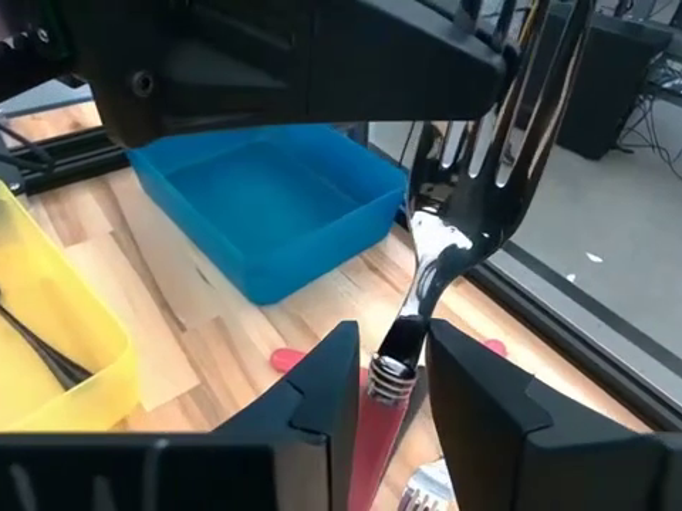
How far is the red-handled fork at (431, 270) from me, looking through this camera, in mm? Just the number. 109
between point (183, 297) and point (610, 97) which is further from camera point (610, 97)
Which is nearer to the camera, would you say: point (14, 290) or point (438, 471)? point (438, 471)
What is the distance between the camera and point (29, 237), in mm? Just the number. 404
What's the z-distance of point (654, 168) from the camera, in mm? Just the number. 2204
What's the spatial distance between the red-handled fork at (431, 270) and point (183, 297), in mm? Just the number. 339
